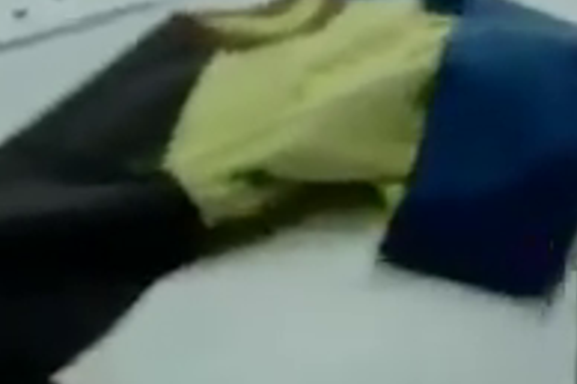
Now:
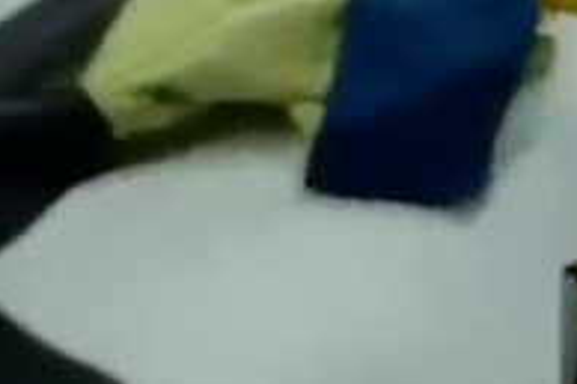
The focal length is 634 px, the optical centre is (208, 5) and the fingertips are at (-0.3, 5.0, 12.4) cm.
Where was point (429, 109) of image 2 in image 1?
[520, 188]
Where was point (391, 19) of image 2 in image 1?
[480, 89]
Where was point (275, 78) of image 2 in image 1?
[365, 158]
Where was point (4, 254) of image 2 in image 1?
[93, 352]
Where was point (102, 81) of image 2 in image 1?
[189, 164]
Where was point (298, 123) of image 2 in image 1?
[387, 204]
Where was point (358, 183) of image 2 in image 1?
[443, 264]
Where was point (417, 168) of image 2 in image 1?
[504, 250]
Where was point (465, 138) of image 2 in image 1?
[554, 217]
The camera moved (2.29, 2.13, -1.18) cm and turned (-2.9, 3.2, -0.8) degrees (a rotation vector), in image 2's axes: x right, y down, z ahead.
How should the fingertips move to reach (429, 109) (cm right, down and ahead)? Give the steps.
In image 1: (520, 188)
Lens distortion: too large to triangulate
Estimated depth ≈ 26.1 cm
Right of the camera ≈ 9.6 cm
Down from the camera ≈ 4.5 cm
From the fingertips = (right, down, depth) − fingertips = (9.6, 4.5, 26.1) − (-0.3, 5.0, 12.4) = (9.9, -0.5, 13.7) cm
Would closing now pinch that exact spot? no
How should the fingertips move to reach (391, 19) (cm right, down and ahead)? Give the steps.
In image 1: (480, 89)
Lens distortion: too large to triangulate
Estimated depth ≈ 28.8 cm
Right of the camera ≈ 8.5 cm
Down from the camera ≈ 0.6 cm
From the fingertips = (right, down, depth) − fingertips = (8.5, 0.6, 28.8) − (-0.3, 5.0, 12.4) = (8.8, -4.4, 16.4) cm
Would closing now pinch that exact spot? no
